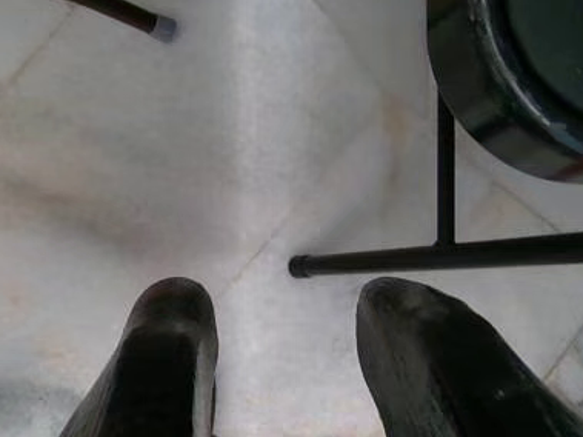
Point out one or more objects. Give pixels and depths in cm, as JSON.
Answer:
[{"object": "pale marble floor tiles", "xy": [83, 157], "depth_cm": 65.0}, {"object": "dark seat", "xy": [577, 36], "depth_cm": 26.0}]

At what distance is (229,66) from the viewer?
0.685 m

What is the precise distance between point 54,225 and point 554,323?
1.835 feet

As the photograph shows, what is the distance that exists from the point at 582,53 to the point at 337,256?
1.245 feet

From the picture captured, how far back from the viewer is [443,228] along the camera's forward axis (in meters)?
0.513

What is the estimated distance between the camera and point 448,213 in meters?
0.514

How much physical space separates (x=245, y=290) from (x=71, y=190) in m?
0.215

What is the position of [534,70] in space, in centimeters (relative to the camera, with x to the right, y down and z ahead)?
(9.4, -5.8, 25.9)

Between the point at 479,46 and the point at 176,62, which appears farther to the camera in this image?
the point at 176,62

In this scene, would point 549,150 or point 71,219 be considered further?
point 71,219

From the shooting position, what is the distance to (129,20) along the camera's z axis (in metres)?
0.625

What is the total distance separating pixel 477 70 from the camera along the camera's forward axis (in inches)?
10.59

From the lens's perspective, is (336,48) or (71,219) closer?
(71,219)

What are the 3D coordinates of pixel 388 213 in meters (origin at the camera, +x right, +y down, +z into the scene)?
(0.103, -0.005, 0.692)

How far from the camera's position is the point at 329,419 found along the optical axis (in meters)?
0.660

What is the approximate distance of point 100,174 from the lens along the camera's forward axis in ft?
2.135

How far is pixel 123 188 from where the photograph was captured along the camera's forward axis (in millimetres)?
653

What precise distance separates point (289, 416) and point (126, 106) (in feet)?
1.232
